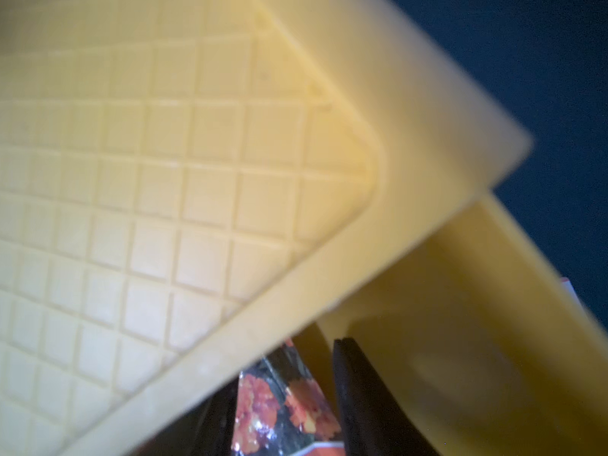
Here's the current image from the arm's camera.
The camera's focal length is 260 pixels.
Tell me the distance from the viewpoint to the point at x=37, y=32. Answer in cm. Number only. 6.0
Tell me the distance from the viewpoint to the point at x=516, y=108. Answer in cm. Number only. 22.8
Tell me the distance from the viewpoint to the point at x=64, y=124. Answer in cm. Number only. 5.8
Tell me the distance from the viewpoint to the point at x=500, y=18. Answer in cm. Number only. 22.9
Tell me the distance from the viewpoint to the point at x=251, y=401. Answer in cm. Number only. 10.7
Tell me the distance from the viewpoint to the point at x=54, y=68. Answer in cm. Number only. 5.8
